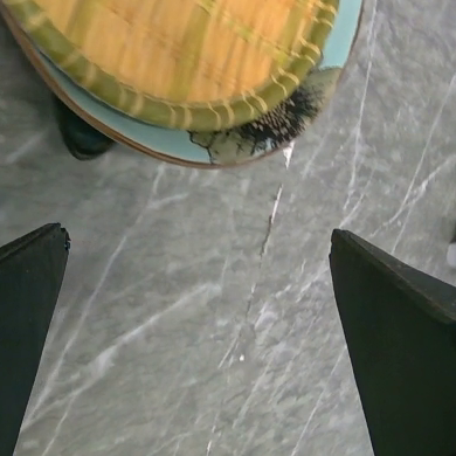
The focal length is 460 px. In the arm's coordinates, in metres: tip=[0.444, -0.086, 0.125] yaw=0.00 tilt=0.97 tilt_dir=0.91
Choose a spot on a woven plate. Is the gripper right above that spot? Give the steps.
Woven plate: at (187, 9)
Spot straight below the gripper: (60, 188)
Offset right in the picture ≈ 0.032 m
Offset up in the picture ≈ 0.081 m
Picture right, in the arm's axes = (cos(yaw), sin(yaw)) = (cos(0.00), sin(0.00)) = (1.000, 0.000)
Picture up, in the arm's axes = (-sin(yaw), cos(yaw)) = (0.000, 1.000)
Move = offset right × picture right + offset up × picture up = 0.032 × (1.000, 0.000) + 0.081 × (0.000, 1.000) = (0.032, 0.081) m
Target = tip + move = (0.444, -0.086) + (0.032, 0.081) = (0.476, -0.005) m
Distance to move = √(0.032² + 0.081²) = 0.087 m
Lined up (within 0.02 m)? 0.087 ≥ 0.02, so no
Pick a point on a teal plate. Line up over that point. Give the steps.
Teal plate: at (249, 142)
Spot straight below the gripper: (60, 188)
Offset right in the picture ≈ 0.067 m
Offset up in the picture ≈ 0.025 m
Picture right, in the arm's axes = (cos(yaw), sin(yaw)) = (cos(0.00), sin(0.00)) = (1.000, 0.000)
Picture up, in the arm's axes = (-sin(yaw), cos(yaw)) = (0.000, 1.000)
Move = offset right × picture right + offset up × picture up = 0.067 × (1.000, 0.000) + 0.025 × (0.000, 1.000) = (0.067, 0.025) m
Target = tip + move = (0.444, -0.086) + (0.067, 0.025) = (0.511, -0.061) m
Distance to move = √(0.067² + 0.025²) = 0.072 m
Lined up already (within 0.02 m)? 0.072 ≥ 0.02, so no
